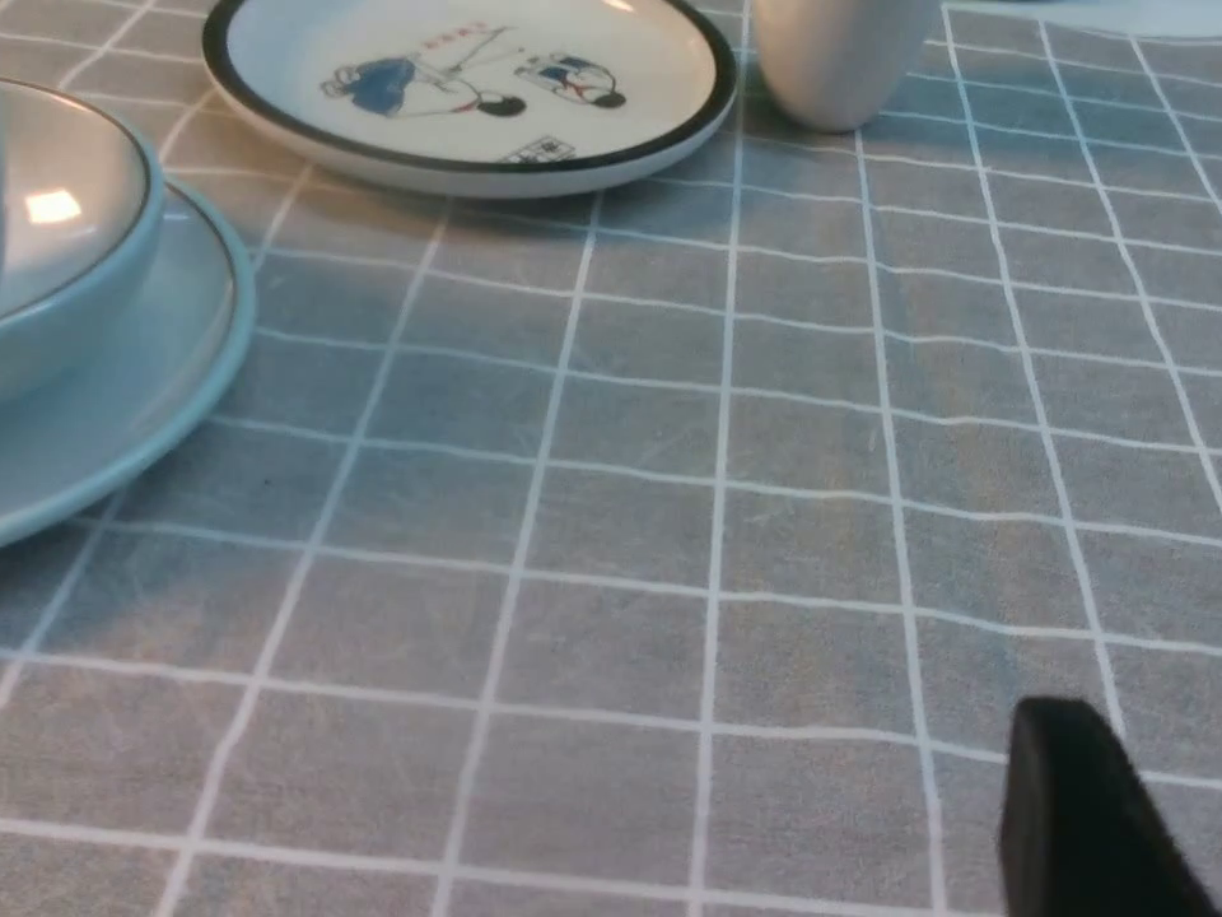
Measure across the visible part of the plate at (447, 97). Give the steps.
True size ~ 17.2 cm
Edge pixels: (224, 98), (732, 98)
Size in the image = 732 - 224 = 508 px
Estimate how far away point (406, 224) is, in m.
0.380
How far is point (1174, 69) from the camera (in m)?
0.564
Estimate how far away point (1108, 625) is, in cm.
29.8
